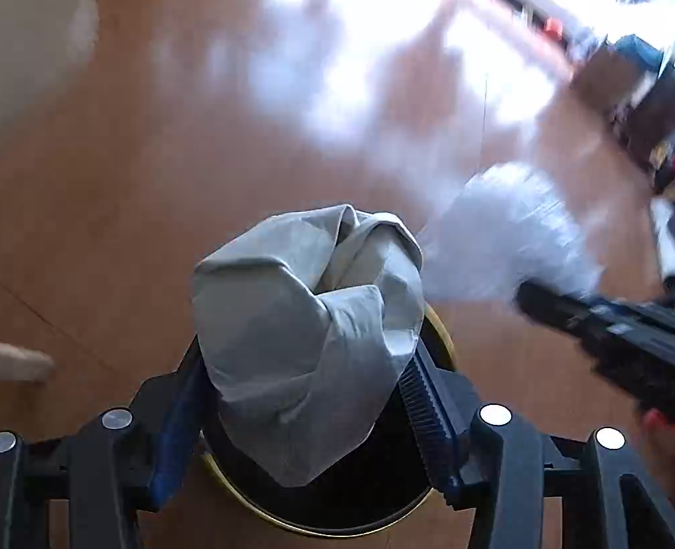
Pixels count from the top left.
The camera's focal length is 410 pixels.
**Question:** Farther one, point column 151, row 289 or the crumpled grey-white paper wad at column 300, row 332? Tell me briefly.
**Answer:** Point column 151, row 289 is farther.

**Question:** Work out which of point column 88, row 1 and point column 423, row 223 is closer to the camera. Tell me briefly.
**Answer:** Point column 88, row 1 is in front.

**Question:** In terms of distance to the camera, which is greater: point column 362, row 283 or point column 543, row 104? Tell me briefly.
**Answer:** That would be point column 543, row 104.

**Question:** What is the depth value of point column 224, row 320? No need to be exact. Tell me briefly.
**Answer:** It's 4 inches away.

